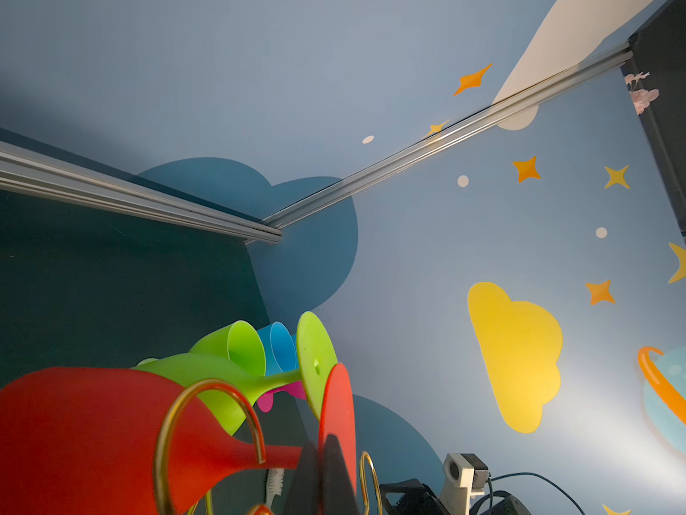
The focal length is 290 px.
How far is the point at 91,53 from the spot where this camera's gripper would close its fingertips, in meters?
0.335

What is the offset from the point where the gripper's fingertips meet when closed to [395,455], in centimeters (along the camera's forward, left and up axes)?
(67.4, -15.2, -44.8)

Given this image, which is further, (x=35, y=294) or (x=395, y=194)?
(x=395, y=194)

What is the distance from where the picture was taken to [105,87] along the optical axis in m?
0.273

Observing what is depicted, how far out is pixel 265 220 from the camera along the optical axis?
815mm

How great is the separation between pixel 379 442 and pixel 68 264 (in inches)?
30.77

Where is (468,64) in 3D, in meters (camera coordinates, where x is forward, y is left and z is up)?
(0.503, -0.193, 0.278)

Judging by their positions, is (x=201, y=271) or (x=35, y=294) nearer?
(x=35, y=294)

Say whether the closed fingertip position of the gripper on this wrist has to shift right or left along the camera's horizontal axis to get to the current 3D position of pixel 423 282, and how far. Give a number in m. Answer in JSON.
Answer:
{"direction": "right", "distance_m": 0.211}

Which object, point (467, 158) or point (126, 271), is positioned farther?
point (467, 158)

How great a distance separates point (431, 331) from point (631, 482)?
0.519 m

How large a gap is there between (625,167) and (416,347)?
565mm

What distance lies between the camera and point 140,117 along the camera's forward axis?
322 millimetres

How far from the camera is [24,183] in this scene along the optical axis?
26.0 cm

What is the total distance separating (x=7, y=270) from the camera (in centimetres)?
27.3

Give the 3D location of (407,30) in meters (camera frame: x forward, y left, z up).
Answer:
(0.375, -0.073, 0.246)

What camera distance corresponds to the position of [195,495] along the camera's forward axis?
0.320 ft

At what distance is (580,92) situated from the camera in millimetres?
700

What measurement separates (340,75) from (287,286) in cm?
54.7

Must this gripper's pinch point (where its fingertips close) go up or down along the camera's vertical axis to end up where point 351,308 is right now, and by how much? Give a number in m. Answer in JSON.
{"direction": "down", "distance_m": 0.076}

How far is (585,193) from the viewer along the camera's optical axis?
27.34 inches

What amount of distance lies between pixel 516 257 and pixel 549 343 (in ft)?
0.653

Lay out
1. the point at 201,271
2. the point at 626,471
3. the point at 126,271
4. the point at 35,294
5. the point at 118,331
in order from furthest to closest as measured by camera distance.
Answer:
the point at 626,471
the point at 201,271
the point at 126,271
the point at 118,331
the point at 35,294

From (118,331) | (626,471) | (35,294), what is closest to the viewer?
(35,294)

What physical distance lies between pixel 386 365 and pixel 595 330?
46.8cm

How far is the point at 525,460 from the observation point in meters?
0.704

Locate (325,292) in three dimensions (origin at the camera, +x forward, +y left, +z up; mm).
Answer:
(805, 54, -98)
